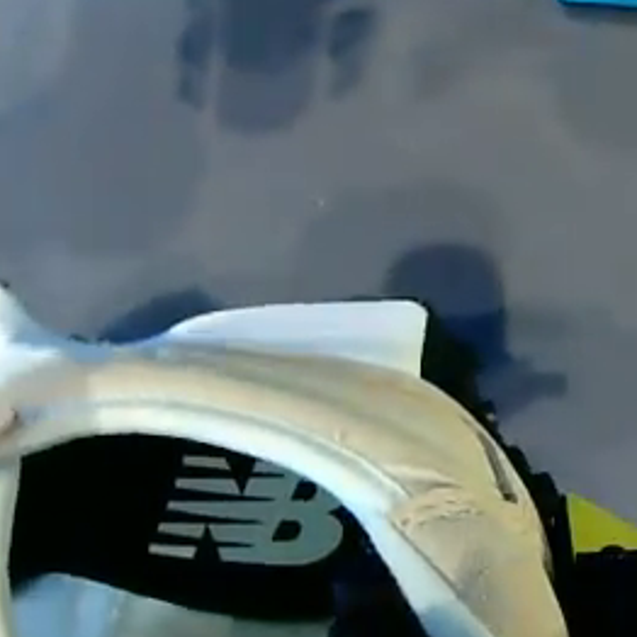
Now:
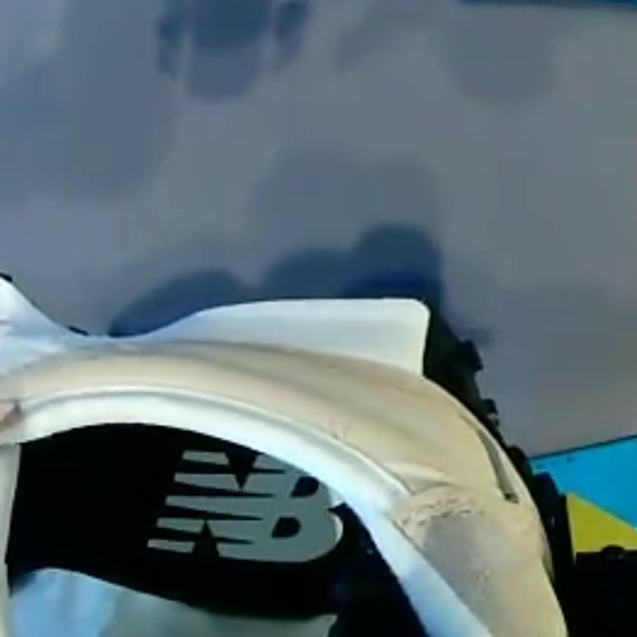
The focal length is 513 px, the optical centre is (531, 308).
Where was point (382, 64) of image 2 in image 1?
[469, 91]
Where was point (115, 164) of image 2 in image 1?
[130, 208]
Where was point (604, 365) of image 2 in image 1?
out of view
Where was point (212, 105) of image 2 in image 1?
[249, 139]
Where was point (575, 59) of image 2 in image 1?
out of view
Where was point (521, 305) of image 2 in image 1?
out of view
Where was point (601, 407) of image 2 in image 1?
out of view
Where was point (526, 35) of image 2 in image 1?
out of view
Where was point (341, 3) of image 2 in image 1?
[413, 13]
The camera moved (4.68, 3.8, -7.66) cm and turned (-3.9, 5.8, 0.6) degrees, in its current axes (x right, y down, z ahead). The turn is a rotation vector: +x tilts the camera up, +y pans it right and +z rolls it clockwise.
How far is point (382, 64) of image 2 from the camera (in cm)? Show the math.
Same point in image 1: (469, 91)
Lens distortion: too large to triangulate
Estimated depth ≈ 35.4 cm
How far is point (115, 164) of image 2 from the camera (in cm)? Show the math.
Same point in image 1: (130, 208)
Lens distortion: too large to triangulate
Estimated depth ≈ 30.4 cm
